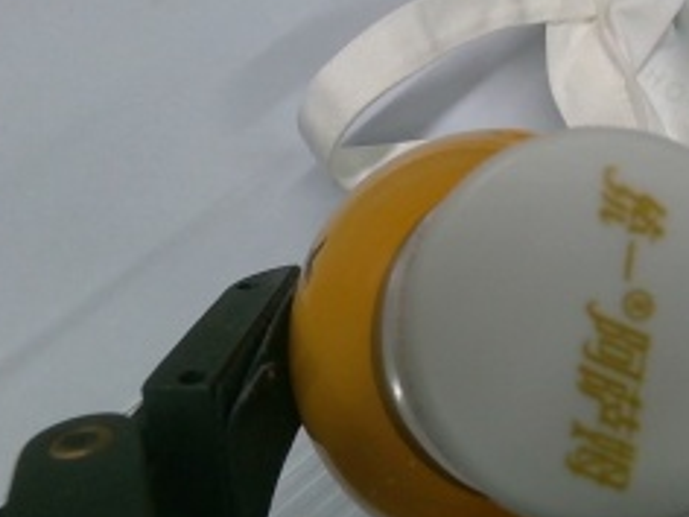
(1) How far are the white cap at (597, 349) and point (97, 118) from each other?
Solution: 29.5 centimeters
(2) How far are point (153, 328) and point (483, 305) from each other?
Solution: 26.0 centimeters
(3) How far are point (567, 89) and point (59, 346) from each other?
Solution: 24.5 centimeters
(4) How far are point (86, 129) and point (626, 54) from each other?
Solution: 24.0 centimeters
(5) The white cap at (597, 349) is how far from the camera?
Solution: 5.2 centimeters
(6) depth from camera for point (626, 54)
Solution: 25.1 centimeters
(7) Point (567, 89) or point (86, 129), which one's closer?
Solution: point (567, 89)
